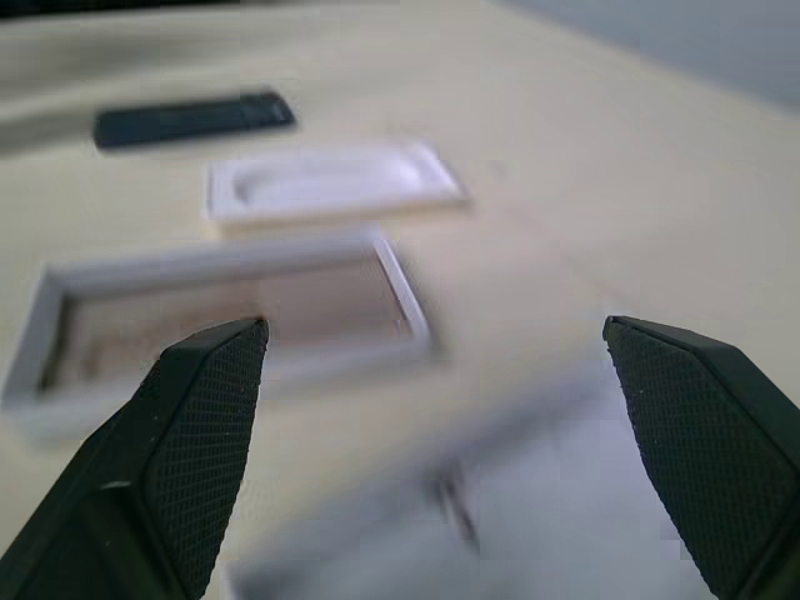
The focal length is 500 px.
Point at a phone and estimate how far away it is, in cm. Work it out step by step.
Location: (120, 128)
Endpoints: (94, 131), (288, 107)
Size in the image = √((288 - 94)² + (131 - 107)²) = 195 px
Actual size ≈ 16.3 cm
Depth = focal length · actual size / size in the image = 500 · 16.3 / 195 = 41.8 cm
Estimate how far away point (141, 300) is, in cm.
25.6
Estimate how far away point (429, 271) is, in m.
0.281
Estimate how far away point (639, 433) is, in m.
0.089
